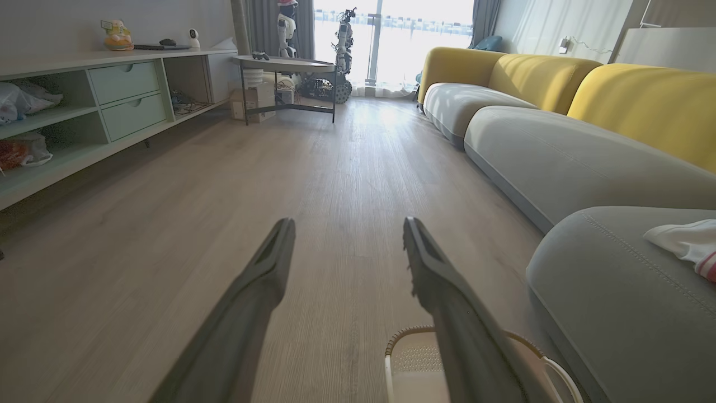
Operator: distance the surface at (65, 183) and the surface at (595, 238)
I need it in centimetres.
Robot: 189.0 centimetres
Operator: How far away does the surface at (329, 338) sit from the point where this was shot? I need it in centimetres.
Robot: 63.5 centimetres
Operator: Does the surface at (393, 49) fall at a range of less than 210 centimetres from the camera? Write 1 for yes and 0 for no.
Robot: 0
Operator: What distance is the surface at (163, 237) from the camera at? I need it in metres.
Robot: 0.918 metres
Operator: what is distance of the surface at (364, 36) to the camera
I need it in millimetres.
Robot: 3569 millimetres
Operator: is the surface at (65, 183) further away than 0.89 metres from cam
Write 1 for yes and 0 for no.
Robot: 1
